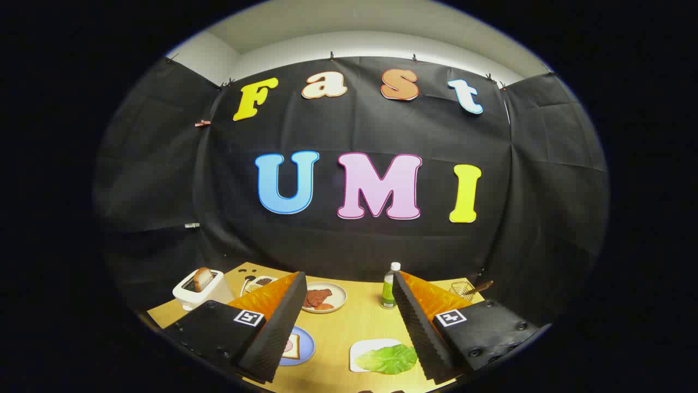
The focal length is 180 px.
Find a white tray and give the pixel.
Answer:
[362, 349]

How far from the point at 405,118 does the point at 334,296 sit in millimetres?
916

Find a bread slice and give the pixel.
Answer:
(203, 278)

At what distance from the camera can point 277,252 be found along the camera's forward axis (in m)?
0.821

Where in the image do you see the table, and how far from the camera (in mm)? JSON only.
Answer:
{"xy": [354, 322], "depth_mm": 456}

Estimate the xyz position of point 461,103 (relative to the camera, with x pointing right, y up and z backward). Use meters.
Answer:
(0.562, 0.598, -0.664)

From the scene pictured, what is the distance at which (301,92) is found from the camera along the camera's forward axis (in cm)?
71.9

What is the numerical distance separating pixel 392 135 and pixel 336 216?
0.480m

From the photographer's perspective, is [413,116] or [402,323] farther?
[413,116]

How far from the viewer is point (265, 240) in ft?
2.695

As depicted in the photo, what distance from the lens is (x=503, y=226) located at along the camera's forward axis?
710mm

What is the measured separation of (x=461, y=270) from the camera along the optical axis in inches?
29.96

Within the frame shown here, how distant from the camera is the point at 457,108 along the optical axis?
671 millimetres

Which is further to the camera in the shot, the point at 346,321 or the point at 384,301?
the point at 384,301

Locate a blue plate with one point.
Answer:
[304,345]

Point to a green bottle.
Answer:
[389,288]

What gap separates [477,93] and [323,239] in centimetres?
126.7

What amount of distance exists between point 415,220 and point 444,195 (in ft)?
0.612

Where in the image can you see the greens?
(388, 359)

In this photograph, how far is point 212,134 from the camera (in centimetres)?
78.5

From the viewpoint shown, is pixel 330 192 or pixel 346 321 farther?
pixel 330 192

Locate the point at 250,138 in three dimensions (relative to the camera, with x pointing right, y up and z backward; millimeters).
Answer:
(-546, 395, -768)

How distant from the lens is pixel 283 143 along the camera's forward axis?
29.76 inches
